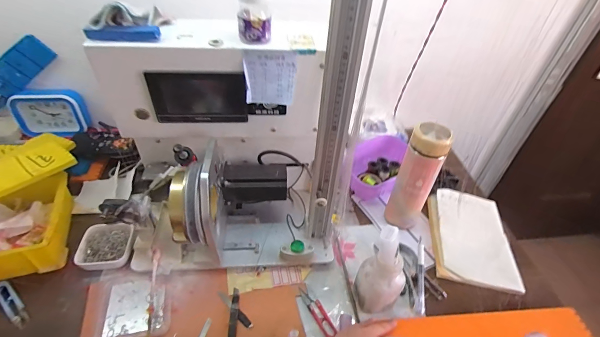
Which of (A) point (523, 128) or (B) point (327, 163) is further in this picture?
(A) point (523, 128)

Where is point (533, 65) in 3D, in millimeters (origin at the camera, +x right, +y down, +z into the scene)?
(604, -267, 822)

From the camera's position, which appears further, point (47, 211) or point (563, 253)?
point (563, 253)

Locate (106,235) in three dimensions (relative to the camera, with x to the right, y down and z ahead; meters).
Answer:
(-0.340, 0.118, 0.560)

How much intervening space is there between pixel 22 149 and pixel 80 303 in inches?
13.30

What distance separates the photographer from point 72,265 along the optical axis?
1.734ft

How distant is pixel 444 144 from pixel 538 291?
320 mm

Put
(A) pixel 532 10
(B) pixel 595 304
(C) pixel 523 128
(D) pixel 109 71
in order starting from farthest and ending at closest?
(B) pixel 595 304 → (C) pixel 523 128 → (A) pixel 532 10 → (D) pixel 109 71

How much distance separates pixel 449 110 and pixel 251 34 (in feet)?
2.289

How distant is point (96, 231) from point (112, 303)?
0.134m

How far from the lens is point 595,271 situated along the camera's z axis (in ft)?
4.397

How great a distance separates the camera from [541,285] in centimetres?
55.9

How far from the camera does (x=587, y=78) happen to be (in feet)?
2.786

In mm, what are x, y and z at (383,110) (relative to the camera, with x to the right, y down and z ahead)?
(223, -153, 846)

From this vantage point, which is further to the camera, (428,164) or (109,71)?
(428,164)

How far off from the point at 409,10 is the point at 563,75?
1.589ft

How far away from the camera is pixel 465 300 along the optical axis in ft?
1.752

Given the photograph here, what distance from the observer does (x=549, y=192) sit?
1221 millimetres

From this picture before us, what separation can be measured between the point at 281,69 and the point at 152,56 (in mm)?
225

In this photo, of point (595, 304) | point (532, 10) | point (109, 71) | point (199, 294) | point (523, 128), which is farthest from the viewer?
point (595, 304)

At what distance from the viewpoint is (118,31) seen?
42.2cm

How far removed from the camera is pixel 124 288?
51.8 centimetres

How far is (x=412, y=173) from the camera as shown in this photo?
0.549m
